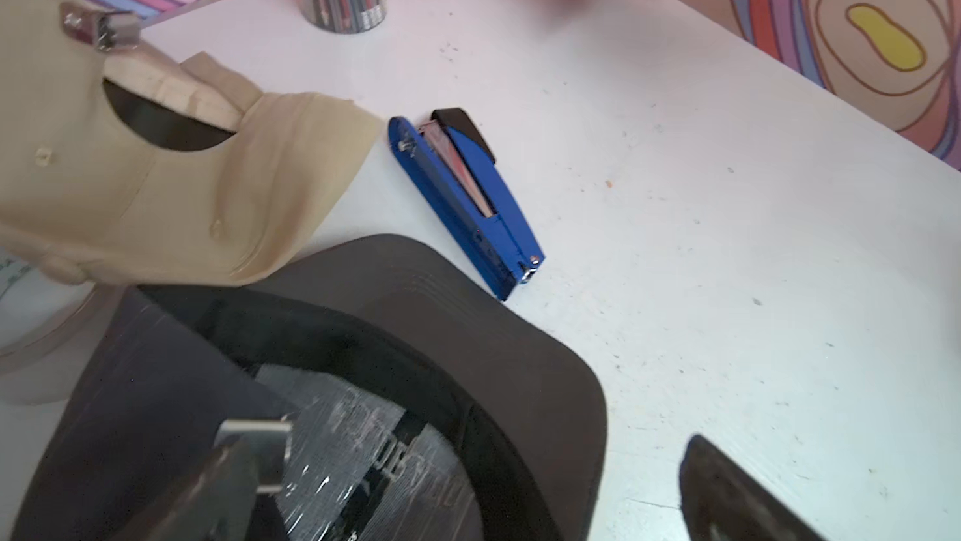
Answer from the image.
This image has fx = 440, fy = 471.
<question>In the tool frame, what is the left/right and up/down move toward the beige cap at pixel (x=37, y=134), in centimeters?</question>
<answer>left: 20.4, up: 2.5</answer>
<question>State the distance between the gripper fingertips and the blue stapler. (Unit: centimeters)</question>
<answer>22.2</answer>
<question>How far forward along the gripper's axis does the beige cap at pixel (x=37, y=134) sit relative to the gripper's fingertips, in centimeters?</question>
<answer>14.2</answer>
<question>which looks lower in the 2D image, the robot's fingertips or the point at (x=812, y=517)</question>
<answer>The point at (x=812, y=517)</answer>
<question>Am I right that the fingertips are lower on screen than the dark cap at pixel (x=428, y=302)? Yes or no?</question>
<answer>Yes</answer>
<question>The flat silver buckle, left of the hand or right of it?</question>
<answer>left</answer>
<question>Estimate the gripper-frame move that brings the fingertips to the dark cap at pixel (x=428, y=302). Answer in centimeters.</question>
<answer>left: 2.0, down: 7.8, forward: 15.4</answer>
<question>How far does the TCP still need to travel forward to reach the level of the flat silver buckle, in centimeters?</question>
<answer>2.4</answer>
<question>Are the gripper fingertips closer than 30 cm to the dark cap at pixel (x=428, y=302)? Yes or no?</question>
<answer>Yes</answer>
